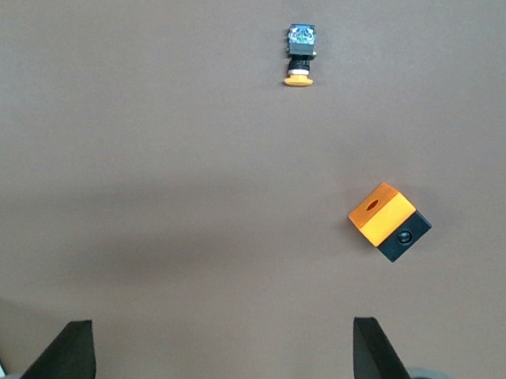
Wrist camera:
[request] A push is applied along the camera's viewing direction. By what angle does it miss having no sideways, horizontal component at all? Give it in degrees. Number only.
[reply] 11
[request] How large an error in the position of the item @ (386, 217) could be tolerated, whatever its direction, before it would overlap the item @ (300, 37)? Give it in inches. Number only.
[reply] 6.7
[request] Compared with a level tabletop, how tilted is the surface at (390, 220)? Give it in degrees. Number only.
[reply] 3
